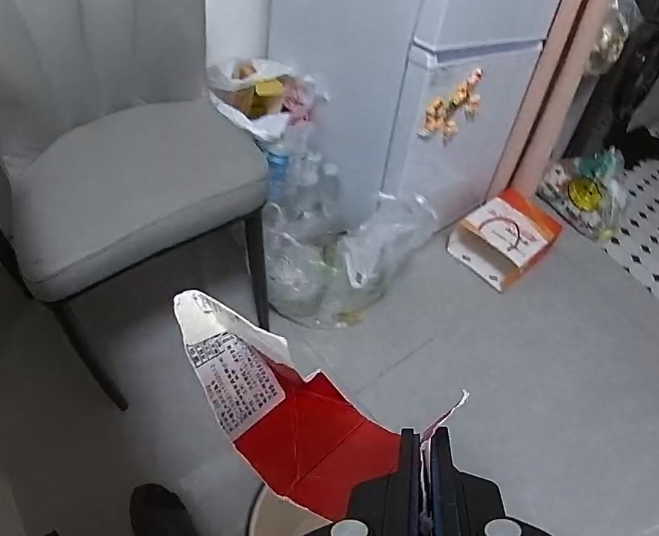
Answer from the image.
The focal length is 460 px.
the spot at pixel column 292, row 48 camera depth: 107.1 cm
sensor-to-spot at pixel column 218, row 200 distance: 69.1 cm
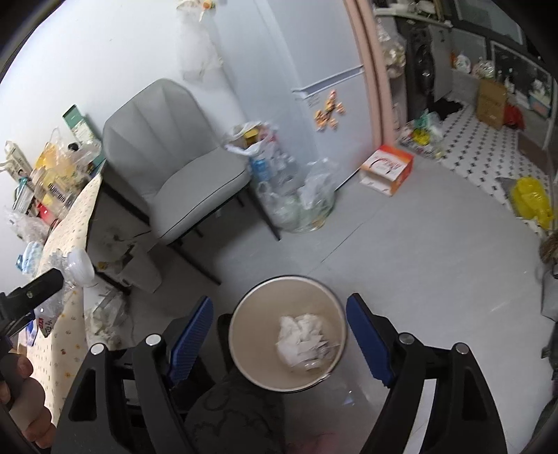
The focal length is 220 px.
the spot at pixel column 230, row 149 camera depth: 90.5 cm
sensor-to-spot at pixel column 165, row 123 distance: 77.8 cm
